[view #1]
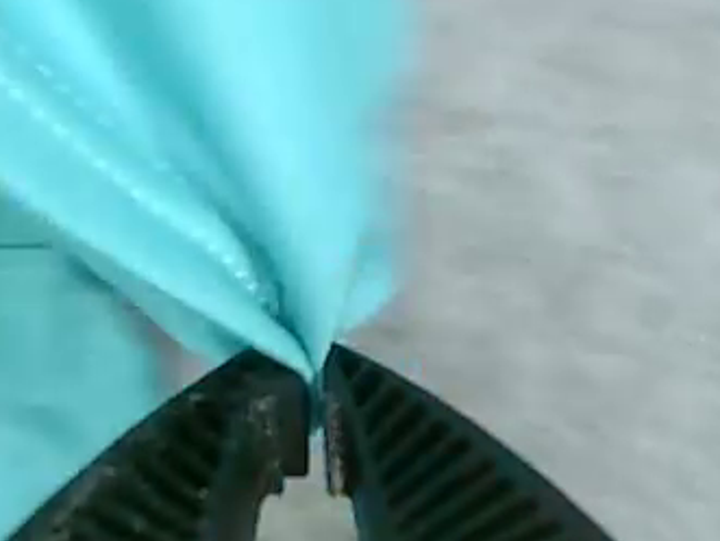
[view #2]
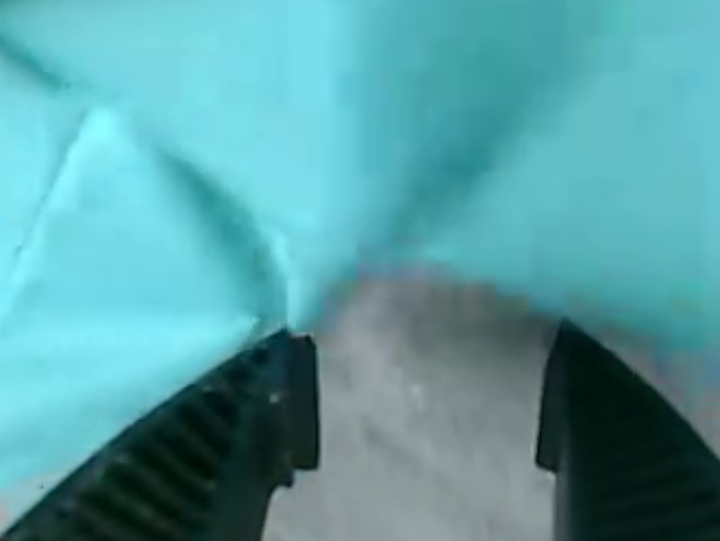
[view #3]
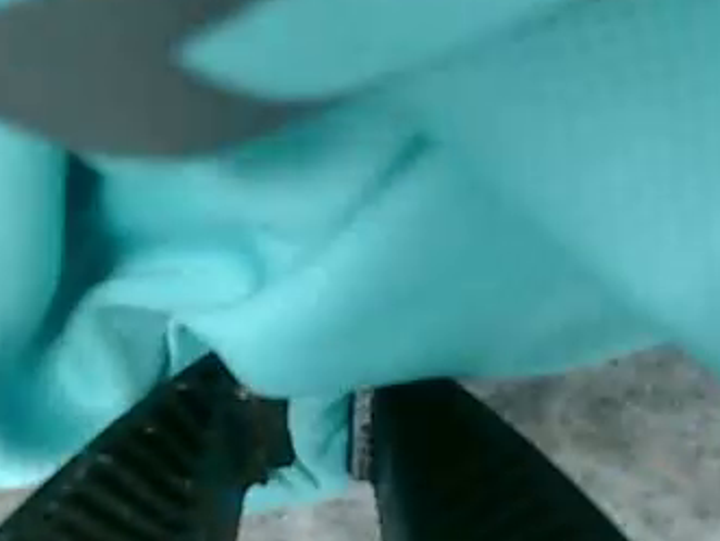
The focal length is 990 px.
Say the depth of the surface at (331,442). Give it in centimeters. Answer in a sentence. From the lens, the surface at (331,442) is about 12.6 cm away.
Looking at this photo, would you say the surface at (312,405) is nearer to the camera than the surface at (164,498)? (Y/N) N.
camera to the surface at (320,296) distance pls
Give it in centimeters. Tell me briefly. The surface at (320,296) is at a depth of 11.5 cm.
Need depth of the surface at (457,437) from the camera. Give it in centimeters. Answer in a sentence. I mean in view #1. Looking through the camera, the surface at (457,437) is about 11.3 cm away.
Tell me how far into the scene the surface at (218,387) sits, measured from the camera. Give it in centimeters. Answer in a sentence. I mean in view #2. Relative to the camera, the surface at (218,387) sits at a depth of 11.7 cm.
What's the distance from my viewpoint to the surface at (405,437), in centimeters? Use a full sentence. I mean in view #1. The camera's distance to the surface at (405,437) comes out to 11.4 cm.
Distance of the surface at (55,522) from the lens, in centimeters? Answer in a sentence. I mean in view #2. The range from the camera to the surface at (55,522) is 9.6 cm.
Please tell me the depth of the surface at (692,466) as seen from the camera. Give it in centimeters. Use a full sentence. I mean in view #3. The camera's distance to the surface at (692,466) comes out to 11.6 cm.
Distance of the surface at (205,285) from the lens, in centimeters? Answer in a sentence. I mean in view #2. The distance between the lens and the surface at (205,285) is 12.5 cm.
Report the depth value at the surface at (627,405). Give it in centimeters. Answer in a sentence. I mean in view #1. From the look of it, the surface at (627,405) is 22.5 cm from the camera.
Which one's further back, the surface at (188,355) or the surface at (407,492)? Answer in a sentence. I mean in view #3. Comparing the surface at (407,492) and the surface at (188,355), the more distant object is the surface at (188,355).
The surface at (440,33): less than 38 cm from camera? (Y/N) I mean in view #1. Y.
